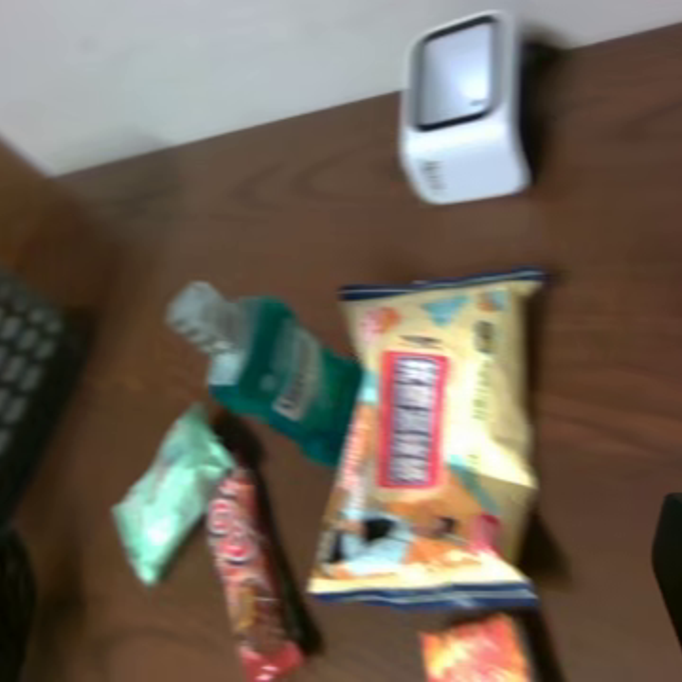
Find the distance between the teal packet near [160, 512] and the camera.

Approximately 474 mm

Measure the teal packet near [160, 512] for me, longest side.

Approximately 122 mm

